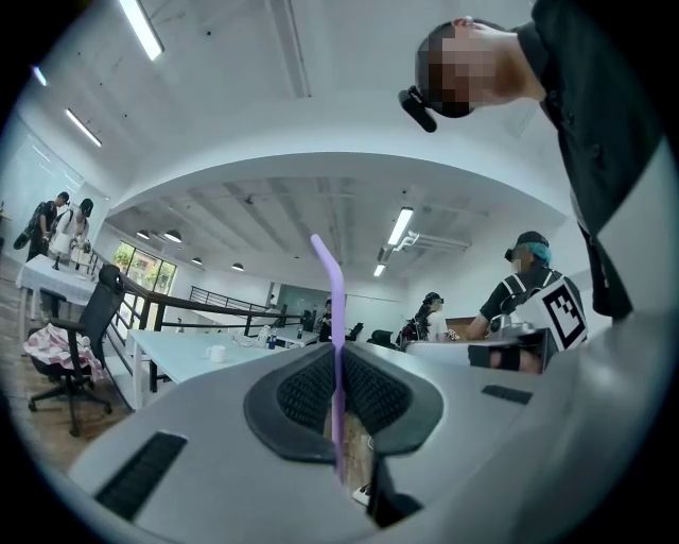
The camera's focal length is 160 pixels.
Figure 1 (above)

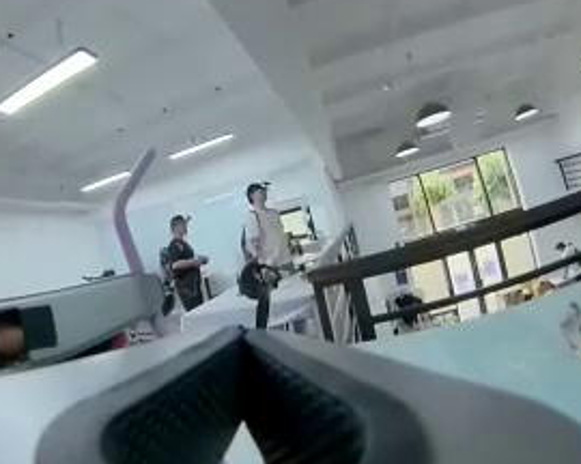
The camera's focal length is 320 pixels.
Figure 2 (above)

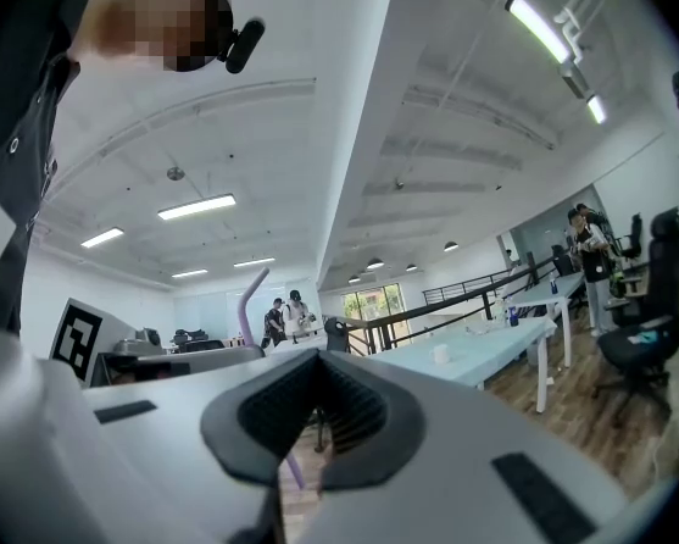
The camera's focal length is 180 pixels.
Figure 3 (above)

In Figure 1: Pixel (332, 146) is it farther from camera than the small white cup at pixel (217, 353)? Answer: Yes.
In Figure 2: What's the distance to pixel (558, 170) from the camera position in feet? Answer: 20.8
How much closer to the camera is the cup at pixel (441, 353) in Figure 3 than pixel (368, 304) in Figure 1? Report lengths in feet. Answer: 17.9
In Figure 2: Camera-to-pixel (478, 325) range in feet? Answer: 3.1
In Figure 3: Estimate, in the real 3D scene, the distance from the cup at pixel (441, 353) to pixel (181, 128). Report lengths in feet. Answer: 11.3
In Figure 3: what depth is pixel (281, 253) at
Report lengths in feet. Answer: 20.3
